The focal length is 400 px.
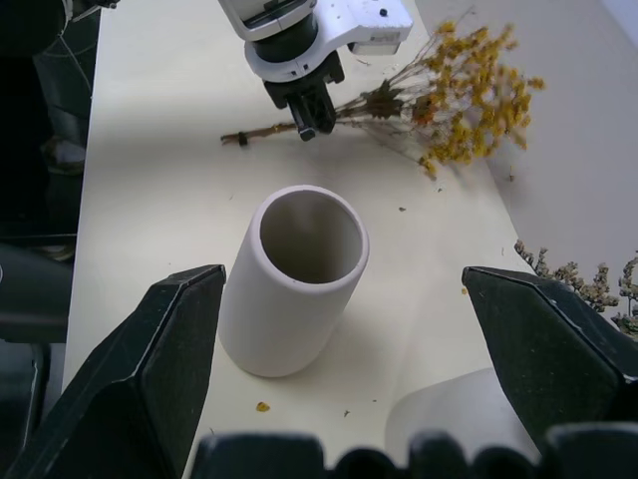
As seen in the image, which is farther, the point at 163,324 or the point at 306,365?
the point at 306,365

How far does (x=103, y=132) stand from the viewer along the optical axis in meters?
0.345

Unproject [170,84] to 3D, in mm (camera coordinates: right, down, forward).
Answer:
(-142, -154, 389)

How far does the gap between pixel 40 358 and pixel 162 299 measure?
919 mm

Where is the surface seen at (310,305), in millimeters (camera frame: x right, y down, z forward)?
(-2, 31, 184)

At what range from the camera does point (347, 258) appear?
0.207 m

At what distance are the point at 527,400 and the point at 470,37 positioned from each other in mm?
401

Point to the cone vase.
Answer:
[294, 278]

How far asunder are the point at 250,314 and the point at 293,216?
0.059 metres

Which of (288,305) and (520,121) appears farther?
(520,121)

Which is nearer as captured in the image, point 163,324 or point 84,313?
point 163,324

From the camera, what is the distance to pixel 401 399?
30.5cm

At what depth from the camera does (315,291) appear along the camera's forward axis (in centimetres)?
17.4

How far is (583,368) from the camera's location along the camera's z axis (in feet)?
0.209

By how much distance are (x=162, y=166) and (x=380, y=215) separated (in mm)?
206

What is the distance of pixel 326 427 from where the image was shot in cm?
28.3

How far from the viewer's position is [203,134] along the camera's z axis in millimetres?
371

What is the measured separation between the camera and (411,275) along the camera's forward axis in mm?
364
